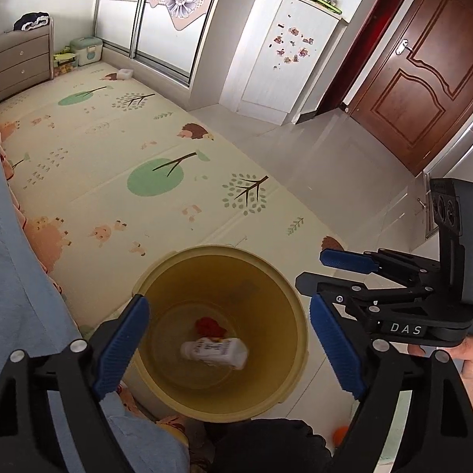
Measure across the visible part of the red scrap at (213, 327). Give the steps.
Actual size ~ 7.3 cm
Endpoints: (194, 326), (224, 328)
Apparent size = sqrt((224 - 194)**2 + (328 - 326)**2) = 30 px
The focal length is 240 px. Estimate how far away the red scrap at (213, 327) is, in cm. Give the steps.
Distance = focal length * actual size / apparent size = 240 * 7.3 / 30 = 58.4 cm
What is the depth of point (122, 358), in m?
0.078
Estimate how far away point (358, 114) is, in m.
1.836
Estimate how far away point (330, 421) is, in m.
0.519
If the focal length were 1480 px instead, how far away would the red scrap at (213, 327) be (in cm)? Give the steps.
Distance = focal length * actual size / apparent size = 1480 * 7.3 / 30 = 360.1 cm
